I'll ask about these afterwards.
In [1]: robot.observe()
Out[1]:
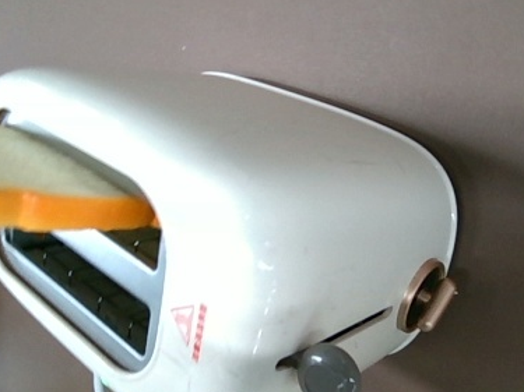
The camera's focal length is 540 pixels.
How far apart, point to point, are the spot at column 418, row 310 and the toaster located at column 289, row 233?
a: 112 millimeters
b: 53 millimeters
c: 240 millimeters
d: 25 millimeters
a

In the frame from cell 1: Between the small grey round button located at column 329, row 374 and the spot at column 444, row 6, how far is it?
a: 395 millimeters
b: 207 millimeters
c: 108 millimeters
b

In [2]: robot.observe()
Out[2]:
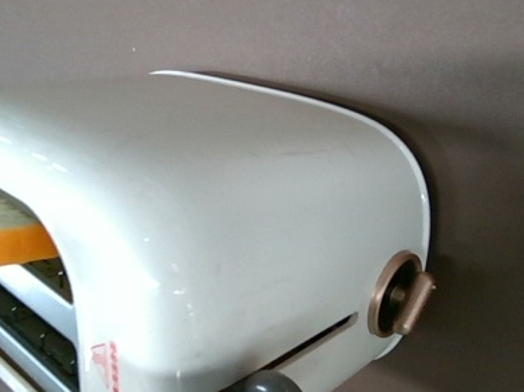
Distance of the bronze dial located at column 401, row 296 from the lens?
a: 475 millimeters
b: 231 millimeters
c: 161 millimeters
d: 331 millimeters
b

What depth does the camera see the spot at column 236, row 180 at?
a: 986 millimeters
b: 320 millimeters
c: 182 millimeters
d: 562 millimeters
c

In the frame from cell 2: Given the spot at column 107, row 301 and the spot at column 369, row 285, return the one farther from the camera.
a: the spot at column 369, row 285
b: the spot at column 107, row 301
a

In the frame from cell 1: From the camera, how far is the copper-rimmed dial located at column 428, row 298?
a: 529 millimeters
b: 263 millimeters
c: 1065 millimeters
b

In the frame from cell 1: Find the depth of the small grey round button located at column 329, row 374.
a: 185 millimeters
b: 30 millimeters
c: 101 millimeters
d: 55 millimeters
a

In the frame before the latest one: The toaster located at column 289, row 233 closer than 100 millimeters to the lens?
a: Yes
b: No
b

